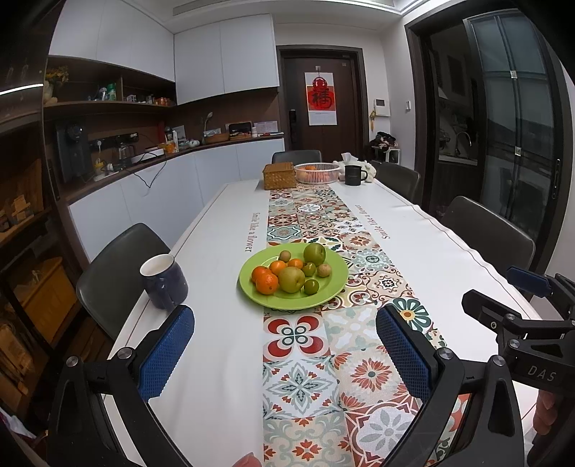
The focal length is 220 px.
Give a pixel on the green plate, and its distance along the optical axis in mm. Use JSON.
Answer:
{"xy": [332, 287], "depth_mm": 402}

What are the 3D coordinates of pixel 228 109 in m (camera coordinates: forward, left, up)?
(2.017, 0.609, 1.454)

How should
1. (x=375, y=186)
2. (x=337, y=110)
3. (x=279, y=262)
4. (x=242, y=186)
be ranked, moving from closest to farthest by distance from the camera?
(x=279, y=262) < (x=375, y=186) < (x=242, y=186) < (x=337, y=110)

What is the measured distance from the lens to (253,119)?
2.089 meters

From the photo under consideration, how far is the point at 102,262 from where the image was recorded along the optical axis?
41.1cm

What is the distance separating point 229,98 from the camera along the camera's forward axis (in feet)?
6.391

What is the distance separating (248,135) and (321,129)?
89.2 centimetres

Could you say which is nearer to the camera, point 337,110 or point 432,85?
point 432,85

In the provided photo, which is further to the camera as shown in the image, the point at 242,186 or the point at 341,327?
the point at 242,186

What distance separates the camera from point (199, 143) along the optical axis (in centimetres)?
205.5

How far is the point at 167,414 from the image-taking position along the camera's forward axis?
8.06 inches

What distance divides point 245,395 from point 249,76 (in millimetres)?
2272

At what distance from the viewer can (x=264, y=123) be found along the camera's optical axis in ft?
6.874

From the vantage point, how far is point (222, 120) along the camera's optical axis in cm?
207.2

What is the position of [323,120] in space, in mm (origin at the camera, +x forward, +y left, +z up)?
(2289, -458, 1454)

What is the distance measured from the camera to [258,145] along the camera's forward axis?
6.517ft

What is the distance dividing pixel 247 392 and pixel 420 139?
2.260 meters

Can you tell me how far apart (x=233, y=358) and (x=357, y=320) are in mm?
212
